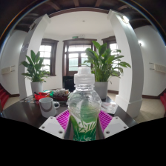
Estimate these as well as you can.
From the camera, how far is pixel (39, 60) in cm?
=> 53.4
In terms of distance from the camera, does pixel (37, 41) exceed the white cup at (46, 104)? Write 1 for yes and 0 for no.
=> 1
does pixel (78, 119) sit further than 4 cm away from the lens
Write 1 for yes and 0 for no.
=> 1
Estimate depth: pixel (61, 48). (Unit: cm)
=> 334.6
